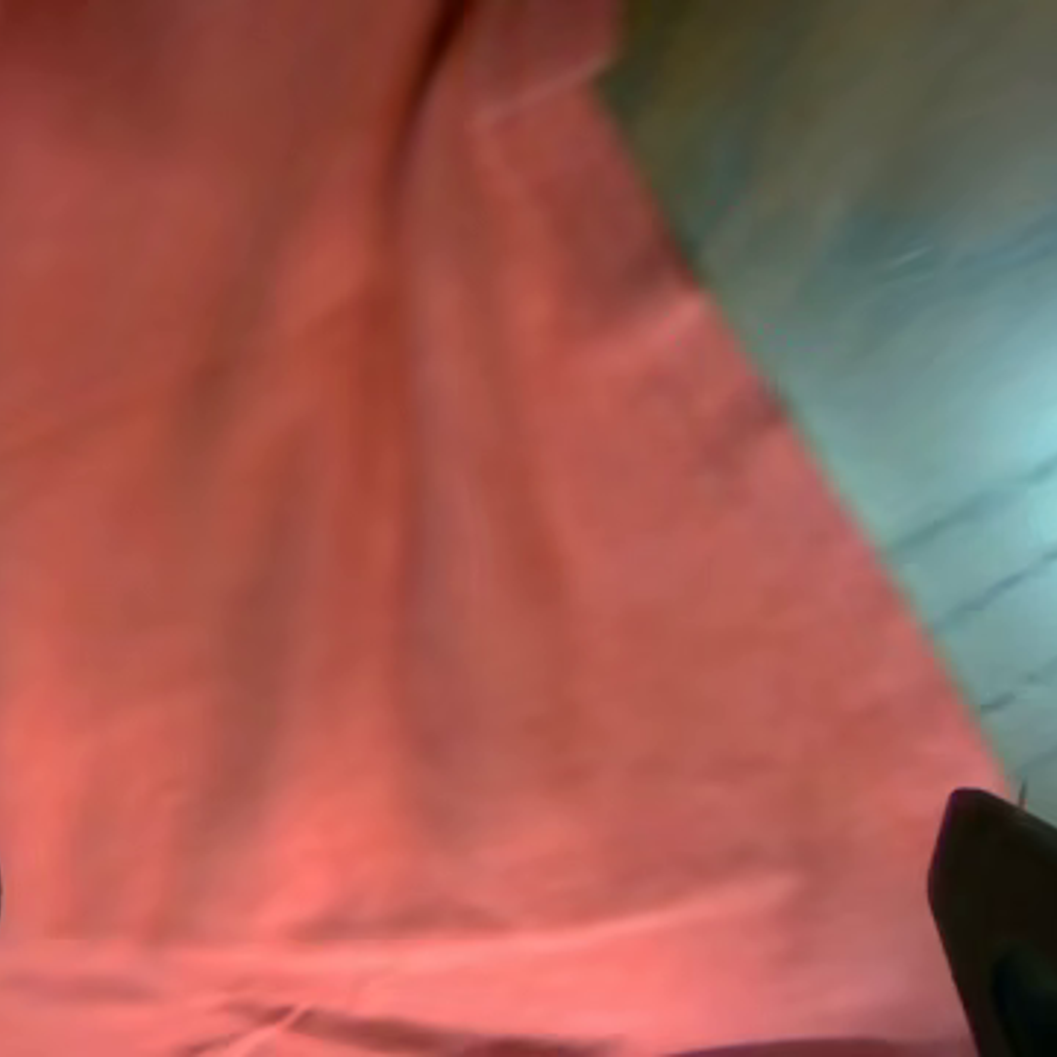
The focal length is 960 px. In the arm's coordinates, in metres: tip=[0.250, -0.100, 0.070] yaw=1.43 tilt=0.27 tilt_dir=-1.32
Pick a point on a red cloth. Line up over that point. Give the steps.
Red cloth: at (174, 480)
Going straight down, the gripper lands at: (576, 487)
Error right in the picture ≈ -0.079 m
Error up in the picture ≈ -0.008 m
Picture right, in the arm's axes = (cos(yaw), sin(yaw)) = (cos(1.43), sin(1.43)) = (0.140, 0.990)
Picture up, in the arm's axes = (-sin(yaw), cos(yaw)) = (-0.990, 0.140)
Move = error right * picture right + error up * picture up = -0.079 * (0.140, 0.990) + (-0.008) * (-0.990, 0.140) = (-0.003, -0.079) m
Goal = tip + move = (0.250, -0.100) + (-0.003, -0.079) = (0.247, -0.179) m
Length of the move = sqrt((-0.003)^2 + (-0.079)^2) = 0.079 m
Lined up before the move (within 0.02 m)? 0.079 >= 0.02, so no
